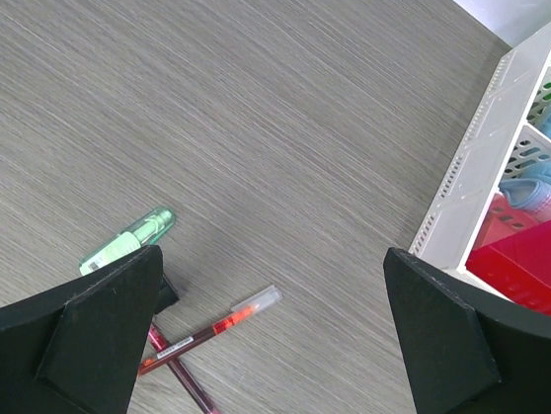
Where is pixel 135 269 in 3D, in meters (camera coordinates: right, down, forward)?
(-0.045, 0.020, 0.124)

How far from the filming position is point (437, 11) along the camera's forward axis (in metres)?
0.48

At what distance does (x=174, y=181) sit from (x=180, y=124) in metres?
0.06

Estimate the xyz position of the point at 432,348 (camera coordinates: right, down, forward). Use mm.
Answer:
(42, 38, 104)

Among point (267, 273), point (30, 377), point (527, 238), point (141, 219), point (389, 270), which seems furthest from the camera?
point (267, 273)

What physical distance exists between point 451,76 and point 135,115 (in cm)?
36.1

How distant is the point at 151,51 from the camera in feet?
1.22

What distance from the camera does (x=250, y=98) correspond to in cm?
38.7

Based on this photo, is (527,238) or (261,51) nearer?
(527,238)

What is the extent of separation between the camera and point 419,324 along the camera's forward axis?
114 mm

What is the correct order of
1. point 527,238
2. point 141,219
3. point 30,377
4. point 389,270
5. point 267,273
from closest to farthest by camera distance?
point 30,377, point 389,270, point 527,238, point 141,219, point 267,273

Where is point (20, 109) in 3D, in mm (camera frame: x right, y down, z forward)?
(-220, -84, 332)

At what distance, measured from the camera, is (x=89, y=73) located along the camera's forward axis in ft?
1.16

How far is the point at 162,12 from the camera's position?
386 millimetres

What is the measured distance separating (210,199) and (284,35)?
0.655ft

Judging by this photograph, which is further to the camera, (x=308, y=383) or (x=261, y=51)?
(x=261, y=51)

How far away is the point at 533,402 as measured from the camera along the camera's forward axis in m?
0.06

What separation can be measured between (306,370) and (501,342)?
29.4 cm

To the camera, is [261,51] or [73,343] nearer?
[73,343]

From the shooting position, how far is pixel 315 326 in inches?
13.82

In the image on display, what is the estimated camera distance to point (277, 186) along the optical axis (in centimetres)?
37.3

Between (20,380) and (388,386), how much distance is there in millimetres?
350

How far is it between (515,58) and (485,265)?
0.884 ft
